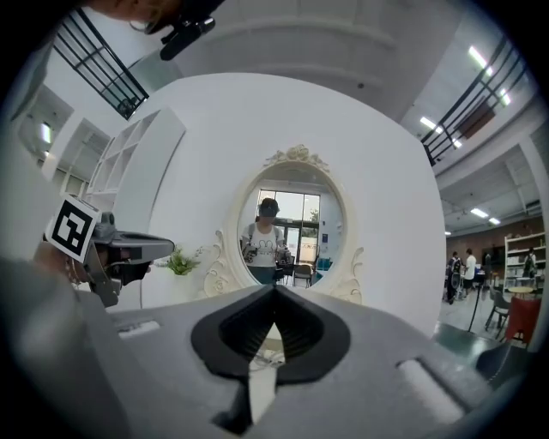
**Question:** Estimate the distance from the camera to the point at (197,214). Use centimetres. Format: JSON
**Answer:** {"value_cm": 59}

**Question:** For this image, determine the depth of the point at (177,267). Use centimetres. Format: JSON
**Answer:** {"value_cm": 44}

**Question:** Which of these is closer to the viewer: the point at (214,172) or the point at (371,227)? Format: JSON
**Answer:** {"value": "point at (371,227)"}

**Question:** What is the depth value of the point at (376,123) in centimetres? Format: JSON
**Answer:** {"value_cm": 66}

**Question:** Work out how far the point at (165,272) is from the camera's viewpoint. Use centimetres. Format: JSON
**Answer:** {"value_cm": 54}

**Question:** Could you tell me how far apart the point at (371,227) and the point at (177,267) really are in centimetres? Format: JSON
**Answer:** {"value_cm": 84}

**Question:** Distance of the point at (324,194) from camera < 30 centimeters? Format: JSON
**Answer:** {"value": false}

